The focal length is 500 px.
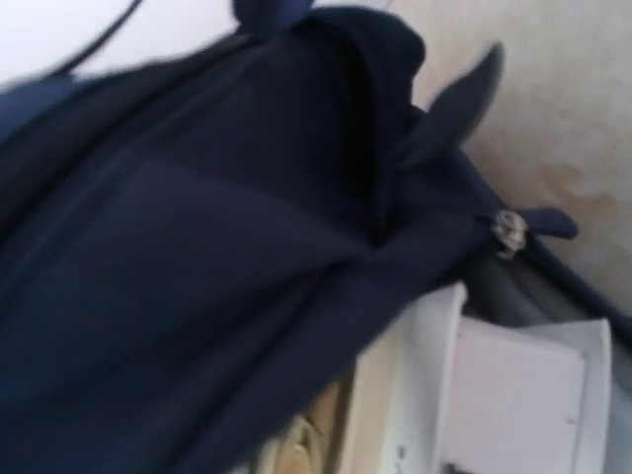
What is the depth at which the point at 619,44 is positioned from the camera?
189 mm

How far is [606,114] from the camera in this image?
0.194m

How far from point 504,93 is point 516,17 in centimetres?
4.3

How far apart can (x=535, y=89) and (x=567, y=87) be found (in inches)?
0.83

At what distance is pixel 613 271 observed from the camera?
7.29 inches

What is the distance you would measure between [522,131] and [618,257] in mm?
86

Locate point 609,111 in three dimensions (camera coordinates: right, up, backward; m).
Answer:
(0.128, 0.054, -0.193)

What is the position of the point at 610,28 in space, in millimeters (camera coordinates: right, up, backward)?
(133, 93, -194)

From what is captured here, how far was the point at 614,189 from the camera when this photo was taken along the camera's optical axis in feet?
0.619

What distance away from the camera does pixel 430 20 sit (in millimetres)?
329

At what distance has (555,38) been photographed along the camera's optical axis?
0.735ft

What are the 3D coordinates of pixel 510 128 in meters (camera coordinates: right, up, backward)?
(0.104, 0.057, -0.250)

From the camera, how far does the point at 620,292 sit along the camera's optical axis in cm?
18.1

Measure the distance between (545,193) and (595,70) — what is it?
61 millimetres

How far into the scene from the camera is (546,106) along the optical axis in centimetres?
22.7

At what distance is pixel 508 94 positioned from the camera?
253 millimetres
